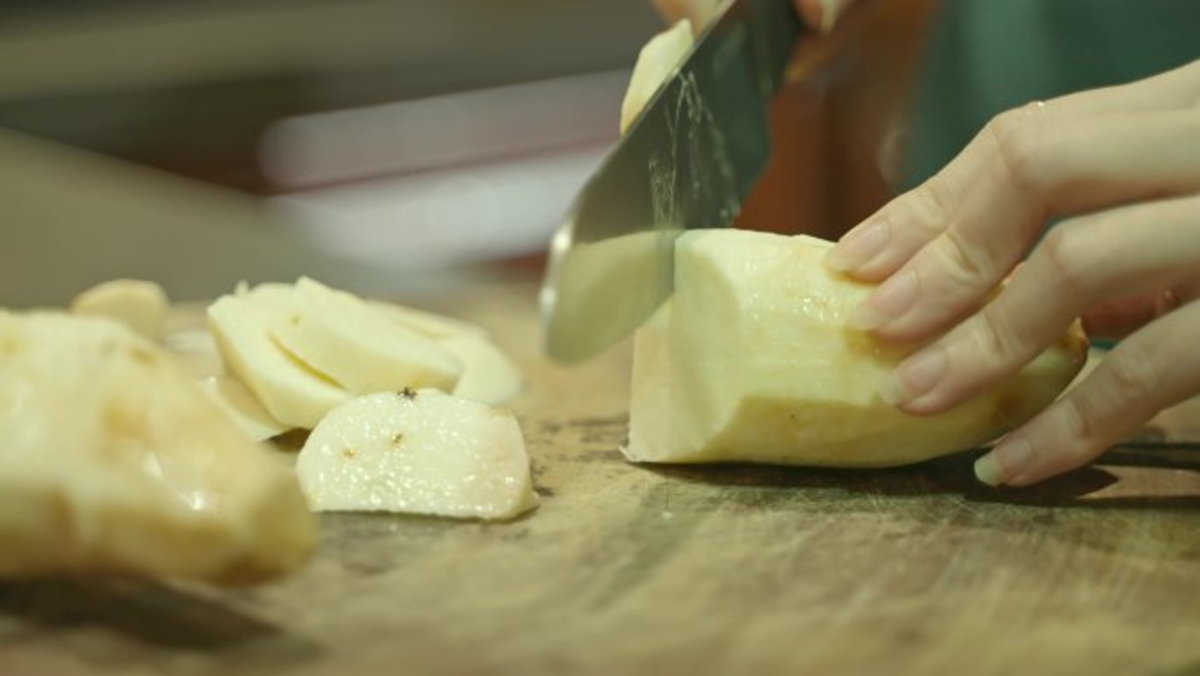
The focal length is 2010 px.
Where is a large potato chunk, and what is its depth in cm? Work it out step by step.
Location: (795, 367)
Edge pixels: (637, 339), (1048, 402)
Apparent size = sqrt((1048 - 637)^2 + (402 - 339)^2) = 416 px
Physical size: about 9.5 cm
Distance from the camera = focal length * physical size / apparent size = 2010 * 9.5 / 416 = 45.9 cm
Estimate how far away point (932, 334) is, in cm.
45.3
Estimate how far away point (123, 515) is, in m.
0.360
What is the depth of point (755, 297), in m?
0.455
